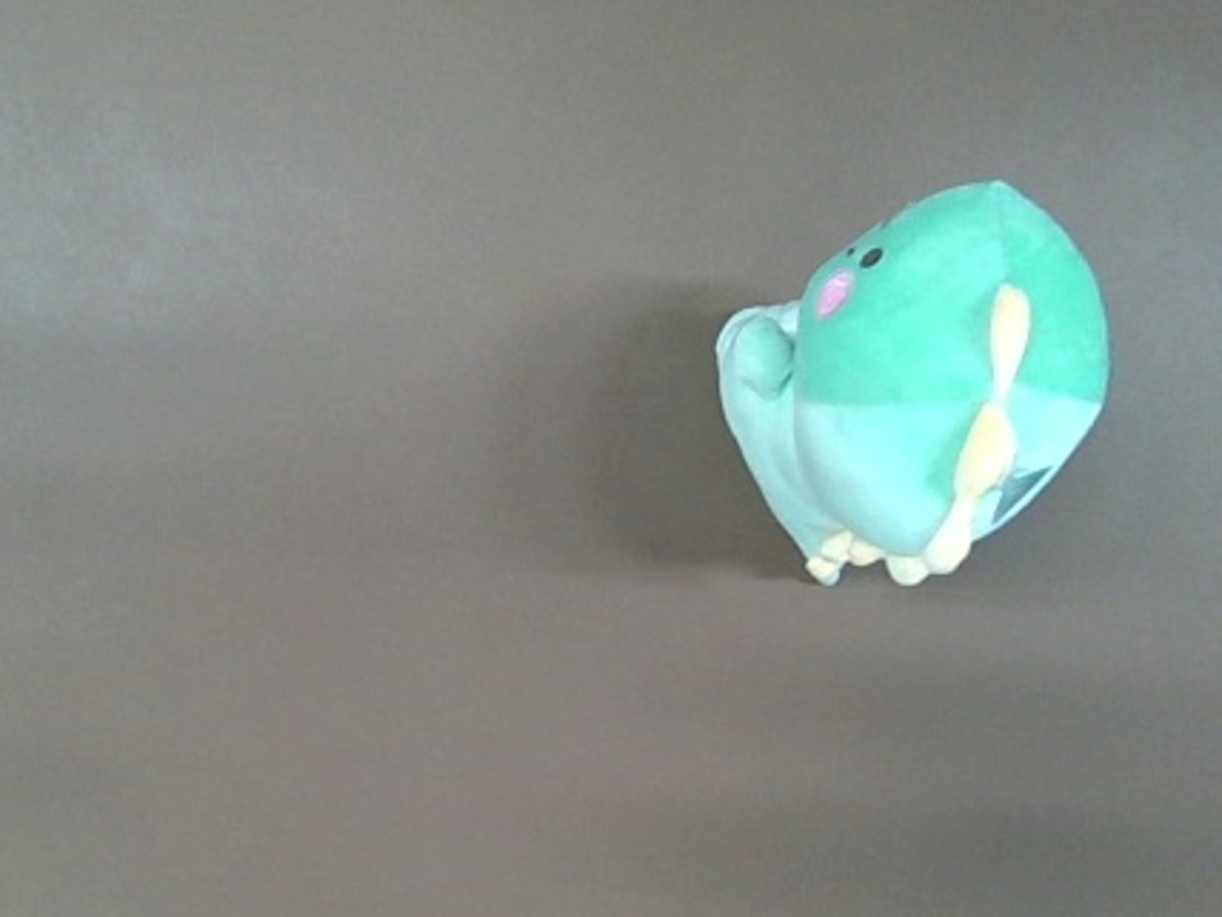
Question: To get the green plush dinosaur out of the picture by the shortest sideways route, do I slide it left or right?
Answer: right

Question: Suppose the right side of the image were blacked out. Would the green plush dinosaur be hidden?
Answer: yes

